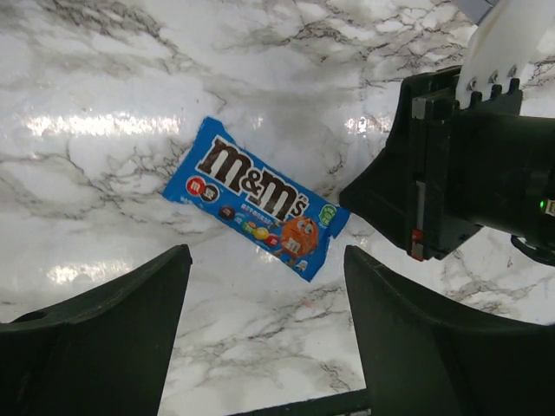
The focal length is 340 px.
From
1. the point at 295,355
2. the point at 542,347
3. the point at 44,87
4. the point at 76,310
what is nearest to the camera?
the point at 542,347

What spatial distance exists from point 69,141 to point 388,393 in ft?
0.755

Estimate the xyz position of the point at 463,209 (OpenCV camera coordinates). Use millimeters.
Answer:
(90, -1, 165)

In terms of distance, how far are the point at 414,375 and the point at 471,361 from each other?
0.084 ft

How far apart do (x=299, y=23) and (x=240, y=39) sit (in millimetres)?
47

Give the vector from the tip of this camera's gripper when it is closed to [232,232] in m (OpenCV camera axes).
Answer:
(-0.029, -0.003, 0.109)

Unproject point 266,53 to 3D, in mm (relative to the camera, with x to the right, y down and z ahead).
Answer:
(-10, -116, 246)

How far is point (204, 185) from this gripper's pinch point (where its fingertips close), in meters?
0.105

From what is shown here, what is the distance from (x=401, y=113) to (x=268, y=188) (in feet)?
0.340

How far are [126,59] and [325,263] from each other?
8.24 inches

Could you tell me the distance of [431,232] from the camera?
0.174 metres

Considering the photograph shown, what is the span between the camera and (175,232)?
247 mm

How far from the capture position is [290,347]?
0.940ft

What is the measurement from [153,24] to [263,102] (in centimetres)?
8.8

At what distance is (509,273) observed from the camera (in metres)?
0.345

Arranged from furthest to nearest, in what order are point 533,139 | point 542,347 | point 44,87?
1. point 44,87
2. point 533,139
3. point 542,347

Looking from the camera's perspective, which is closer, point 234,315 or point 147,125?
point 147,125

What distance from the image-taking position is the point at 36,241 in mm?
222

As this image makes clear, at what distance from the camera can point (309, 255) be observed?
263 millimetres

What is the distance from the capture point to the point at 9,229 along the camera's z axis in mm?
217

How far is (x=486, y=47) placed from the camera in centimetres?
13.9

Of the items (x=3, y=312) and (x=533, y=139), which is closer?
(x=533, y=139)

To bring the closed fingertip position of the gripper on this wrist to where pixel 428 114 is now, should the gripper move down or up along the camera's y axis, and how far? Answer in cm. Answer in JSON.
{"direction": "up", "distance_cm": 6.1}

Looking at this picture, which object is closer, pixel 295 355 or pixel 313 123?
pixel 313 123

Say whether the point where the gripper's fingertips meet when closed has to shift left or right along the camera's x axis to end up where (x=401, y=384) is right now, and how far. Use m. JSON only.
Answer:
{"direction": "right", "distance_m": 0.036}

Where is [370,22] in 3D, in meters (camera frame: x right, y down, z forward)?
(0.071, -0.149, 0.265)

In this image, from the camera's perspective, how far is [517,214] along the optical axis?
143 millimetres
